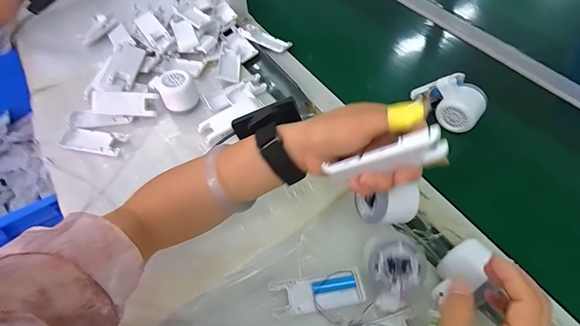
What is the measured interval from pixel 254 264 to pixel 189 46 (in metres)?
0.439

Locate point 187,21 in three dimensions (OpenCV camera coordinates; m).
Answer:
(-0.197, -0.272, 0.698)

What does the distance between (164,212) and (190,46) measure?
1.341ft

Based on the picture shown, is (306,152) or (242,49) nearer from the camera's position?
(306,152)

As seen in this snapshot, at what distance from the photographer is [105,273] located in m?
0.285

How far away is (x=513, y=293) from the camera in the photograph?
280 mm

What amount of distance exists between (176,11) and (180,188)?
486 mm

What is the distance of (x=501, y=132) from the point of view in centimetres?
74.9

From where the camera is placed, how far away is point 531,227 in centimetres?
69.3

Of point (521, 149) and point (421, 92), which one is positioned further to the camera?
point (521, 149)

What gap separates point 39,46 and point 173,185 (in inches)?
24.63

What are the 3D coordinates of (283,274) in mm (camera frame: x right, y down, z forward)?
(-8, 134, 434)

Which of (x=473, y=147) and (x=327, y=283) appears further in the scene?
(x=473, y=147)

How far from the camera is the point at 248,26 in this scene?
0.712 m

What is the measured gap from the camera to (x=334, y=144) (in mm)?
316

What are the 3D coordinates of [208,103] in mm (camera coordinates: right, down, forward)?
(-135, -99, 602)

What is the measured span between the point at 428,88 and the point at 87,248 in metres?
0.507

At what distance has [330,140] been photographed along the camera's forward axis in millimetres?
312

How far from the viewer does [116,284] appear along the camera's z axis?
290 mm

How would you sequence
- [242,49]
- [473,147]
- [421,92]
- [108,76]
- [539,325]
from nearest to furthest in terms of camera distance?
[539,325] < [421,92] < [108,76] < [242,49] < [473,147]

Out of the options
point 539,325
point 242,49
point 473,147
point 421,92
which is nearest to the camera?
point 539,325

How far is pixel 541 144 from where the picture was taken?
0.709m

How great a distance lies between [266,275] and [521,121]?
2.018ft
